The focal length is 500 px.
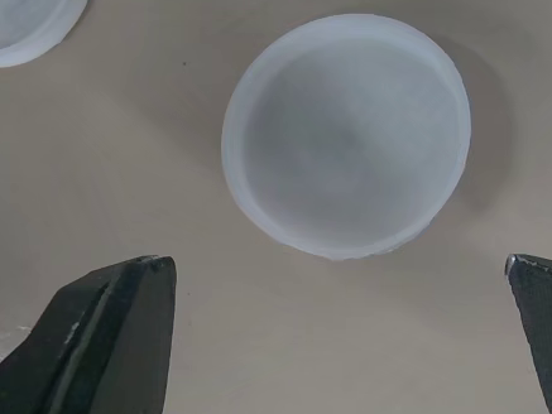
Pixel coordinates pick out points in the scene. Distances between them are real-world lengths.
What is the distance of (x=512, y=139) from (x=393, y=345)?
0.214 feet

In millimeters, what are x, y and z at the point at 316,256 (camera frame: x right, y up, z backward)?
(11, -14, -139)

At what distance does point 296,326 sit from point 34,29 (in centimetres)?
14.2

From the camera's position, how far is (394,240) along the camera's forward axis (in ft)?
0.42

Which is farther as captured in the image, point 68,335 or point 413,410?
point 413,410

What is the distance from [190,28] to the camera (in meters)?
0.17

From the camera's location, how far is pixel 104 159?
6.48 inches

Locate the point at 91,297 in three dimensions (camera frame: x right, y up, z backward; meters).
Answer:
(-0.027, -0.013, -0.073)

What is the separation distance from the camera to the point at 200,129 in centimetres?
15.7

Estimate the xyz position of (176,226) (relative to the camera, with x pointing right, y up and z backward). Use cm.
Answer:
(-3.0, -0.6, -15.1)

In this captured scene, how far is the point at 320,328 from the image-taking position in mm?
136

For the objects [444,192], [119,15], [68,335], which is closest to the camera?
[68,335]

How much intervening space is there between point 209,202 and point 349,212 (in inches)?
1.66

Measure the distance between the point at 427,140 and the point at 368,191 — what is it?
2.2 centimetres

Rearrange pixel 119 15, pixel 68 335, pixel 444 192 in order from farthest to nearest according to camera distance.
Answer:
1. pixel 119 15
2. pixel 444 192
3. pixel 68 335

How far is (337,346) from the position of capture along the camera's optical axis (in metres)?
0.13

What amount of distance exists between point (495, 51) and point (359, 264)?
72mm

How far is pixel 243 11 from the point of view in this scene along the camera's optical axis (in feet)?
0.53

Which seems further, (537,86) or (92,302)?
(537,86)

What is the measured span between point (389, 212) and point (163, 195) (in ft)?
0.23

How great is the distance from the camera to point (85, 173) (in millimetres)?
166

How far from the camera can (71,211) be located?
0.16 m
